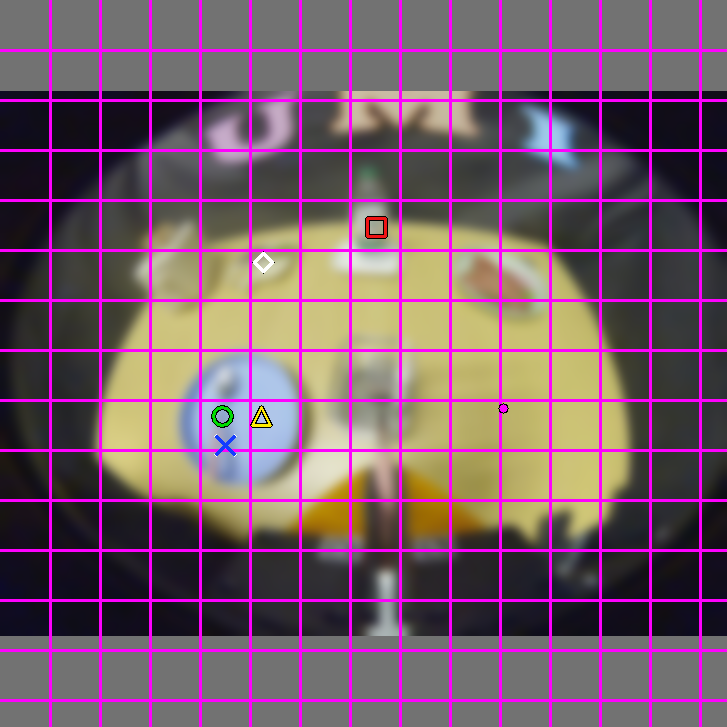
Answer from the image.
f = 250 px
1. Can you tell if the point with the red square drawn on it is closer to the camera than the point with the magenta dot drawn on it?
no
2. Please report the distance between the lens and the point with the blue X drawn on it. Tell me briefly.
11.8 inches, roughly.
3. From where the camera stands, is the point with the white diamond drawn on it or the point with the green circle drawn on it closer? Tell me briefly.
It's the point with the green circle drawn on it.
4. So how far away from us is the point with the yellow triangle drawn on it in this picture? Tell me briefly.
Around 12.6 inches.
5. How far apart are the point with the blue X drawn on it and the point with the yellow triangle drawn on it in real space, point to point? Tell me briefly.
3.1 inches or so.
